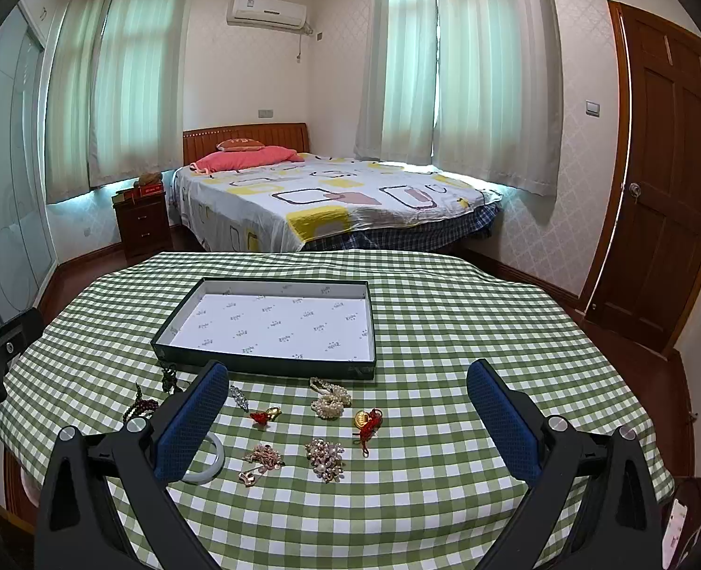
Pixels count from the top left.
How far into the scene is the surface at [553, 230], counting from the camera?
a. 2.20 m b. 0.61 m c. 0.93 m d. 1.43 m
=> d.
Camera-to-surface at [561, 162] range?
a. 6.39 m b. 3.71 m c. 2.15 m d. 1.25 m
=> d.
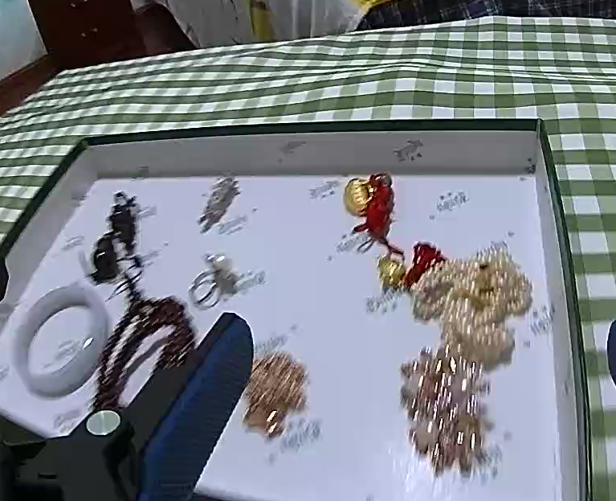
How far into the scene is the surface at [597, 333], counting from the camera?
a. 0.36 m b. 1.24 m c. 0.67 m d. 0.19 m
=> d.
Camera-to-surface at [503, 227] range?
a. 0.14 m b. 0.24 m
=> b.
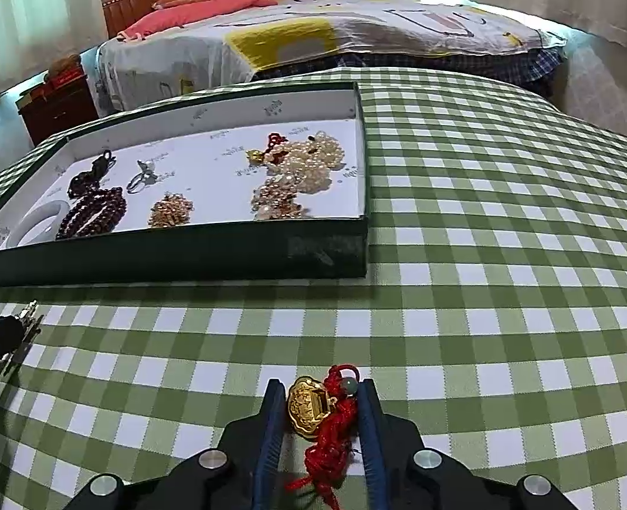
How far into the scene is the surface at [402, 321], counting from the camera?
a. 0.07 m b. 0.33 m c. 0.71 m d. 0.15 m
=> d.
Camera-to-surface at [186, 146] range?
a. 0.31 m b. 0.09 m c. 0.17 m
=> a.
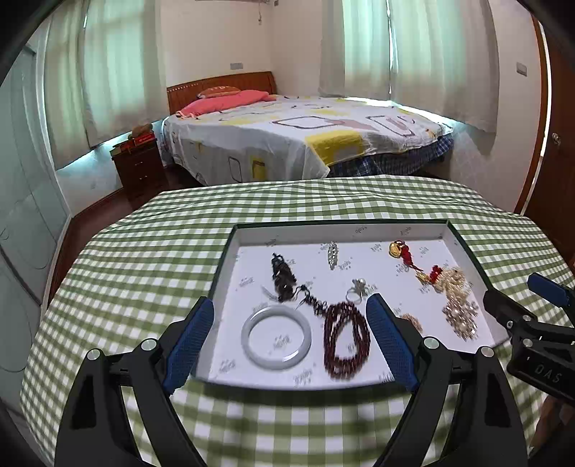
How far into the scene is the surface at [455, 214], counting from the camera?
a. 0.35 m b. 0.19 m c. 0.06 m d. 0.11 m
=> a.
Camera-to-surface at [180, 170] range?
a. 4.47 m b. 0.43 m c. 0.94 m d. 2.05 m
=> d.
